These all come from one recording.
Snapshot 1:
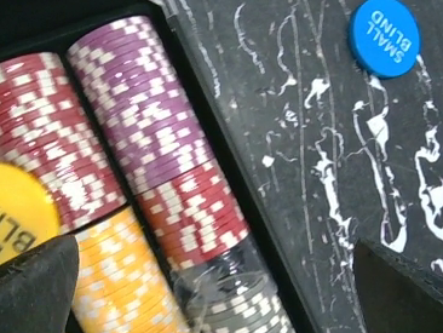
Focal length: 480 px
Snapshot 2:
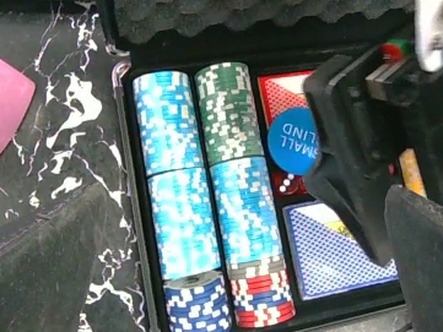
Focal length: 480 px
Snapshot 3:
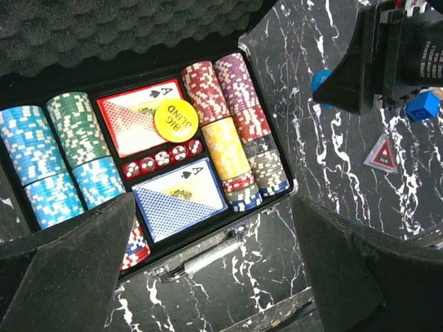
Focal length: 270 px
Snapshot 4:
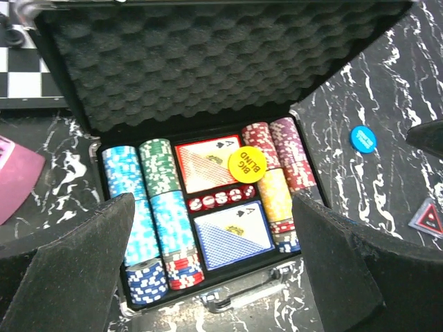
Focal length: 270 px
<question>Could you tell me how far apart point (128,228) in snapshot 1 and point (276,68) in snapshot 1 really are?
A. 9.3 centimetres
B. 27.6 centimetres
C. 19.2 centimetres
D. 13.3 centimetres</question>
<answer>D</answer>
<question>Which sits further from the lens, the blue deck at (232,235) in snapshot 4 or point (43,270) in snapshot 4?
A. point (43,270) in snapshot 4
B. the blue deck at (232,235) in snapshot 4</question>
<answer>B</answer>
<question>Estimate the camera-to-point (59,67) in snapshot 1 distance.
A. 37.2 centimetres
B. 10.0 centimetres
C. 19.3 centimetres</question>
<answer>C</answer>
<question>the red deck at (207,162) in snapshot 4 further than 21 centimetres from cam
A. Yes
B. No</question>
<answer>A</answer>
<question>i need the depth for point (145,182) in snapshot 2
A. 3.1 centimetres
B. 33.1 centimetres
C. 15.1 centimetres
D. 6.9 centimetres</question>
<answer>B</answer>
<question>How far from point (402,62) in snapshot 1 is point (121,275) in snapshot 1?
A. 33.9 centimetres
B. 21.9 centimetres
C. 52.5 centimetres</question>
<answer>B</answer>
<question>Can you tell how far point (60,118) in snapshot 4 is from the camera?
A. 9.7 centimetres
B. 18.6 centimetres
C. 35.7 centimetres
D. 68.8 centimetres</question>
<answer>C</answer>
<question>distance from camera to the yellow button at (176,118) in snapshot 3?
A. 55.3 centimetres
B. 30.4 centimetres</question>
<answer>B</answer>
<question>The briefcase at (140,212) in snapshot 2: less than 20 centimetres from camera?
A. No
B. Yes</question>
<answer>A</answer>
